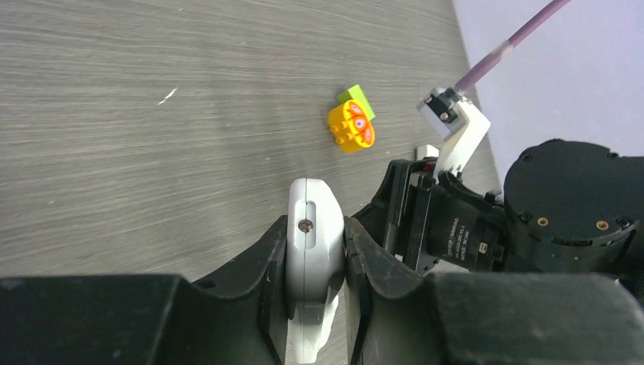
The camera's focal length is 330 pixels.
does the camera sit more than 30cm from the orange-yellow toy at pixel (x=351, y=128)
Yes
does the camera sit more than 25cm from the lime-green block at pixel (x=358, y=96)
Yes
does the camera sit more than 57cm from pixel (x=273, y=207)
No
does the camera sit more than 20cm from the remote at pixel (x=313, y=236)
No
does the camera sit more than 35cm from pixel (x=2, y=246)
No
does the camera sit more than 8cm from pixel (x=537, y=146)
Yes
